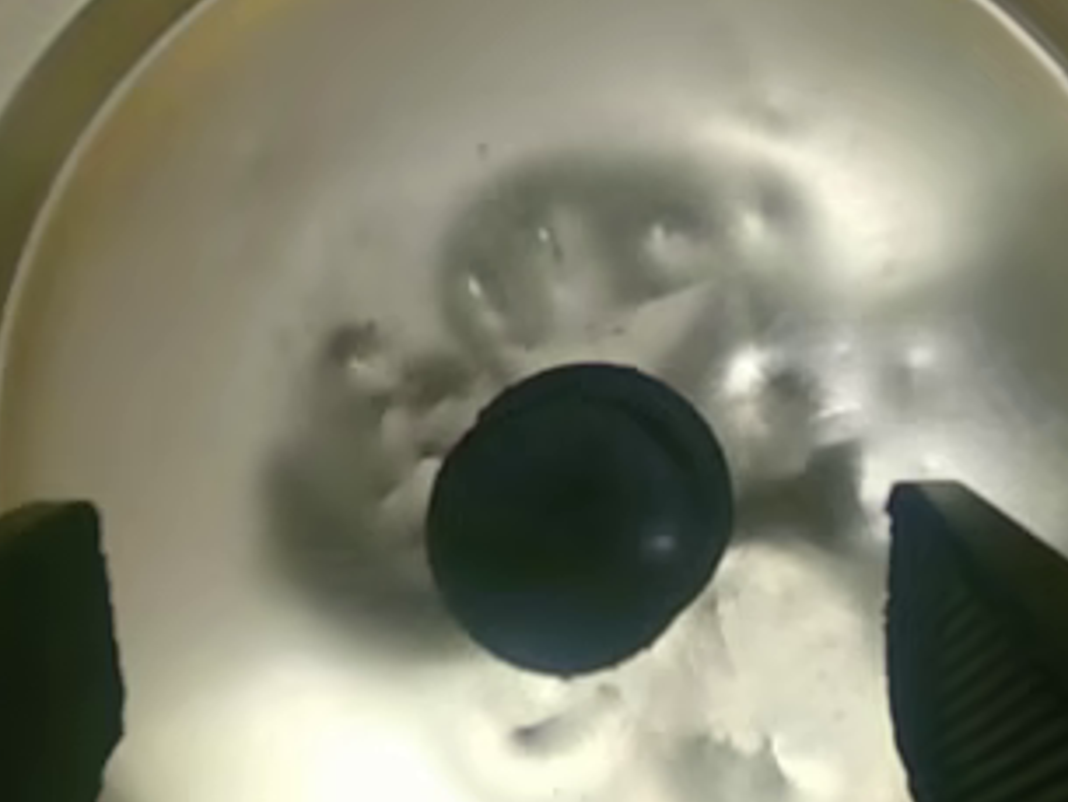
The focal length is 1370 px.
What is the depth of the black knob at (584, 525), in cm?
12.0
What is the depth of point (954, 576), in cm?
10.2
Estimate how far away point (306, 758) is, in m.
0.14
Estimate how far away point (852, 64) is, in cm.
14.3
